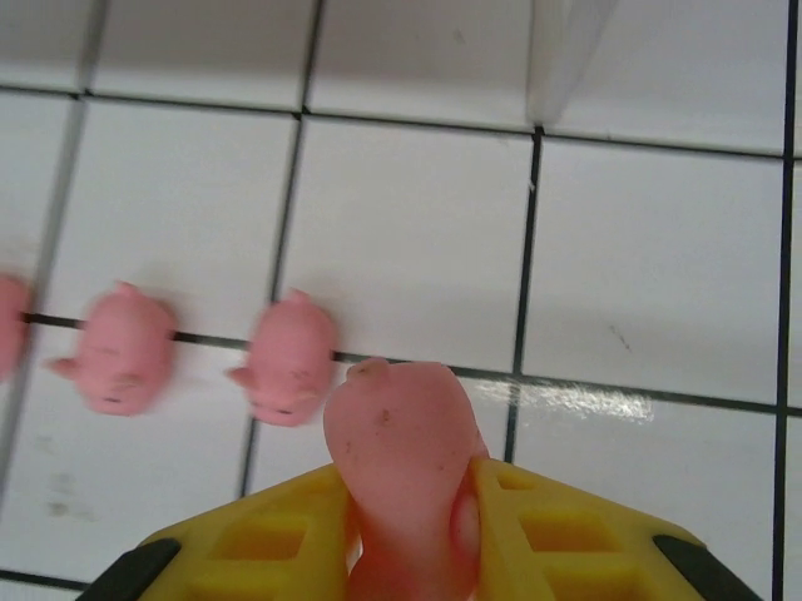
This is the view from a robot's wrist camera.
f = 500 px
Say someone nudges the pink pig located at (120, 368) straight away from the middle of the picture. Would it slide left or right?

left

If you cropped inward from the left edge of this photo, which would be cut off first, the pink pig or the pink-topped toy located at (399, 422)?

the pink pig

